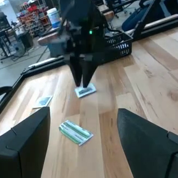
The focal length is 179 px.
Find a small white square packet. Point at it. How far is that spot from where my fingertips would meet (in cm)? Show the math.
Where the fingertips would meet: pixel (87, 117), depth ≈ 11.0 cm
Small white square packet: pixel (84, 90), depth ≈ 50.8 cm
Forward = object depth − fingertip depth = 50.8 − 11.0 = 39.8 cm
Right of the fingertips ≈ 2.9 cm
Down from the fingertips ≈ -0.7 cm
Straight-line distance = √(forward² + right² + down²) = √(39.8² + 2.9² + (-0.7)²) = 39.9 cm
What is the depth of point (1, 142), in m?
0.063
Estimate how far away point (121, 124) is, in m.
0.101
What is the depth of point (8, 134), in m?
0.069
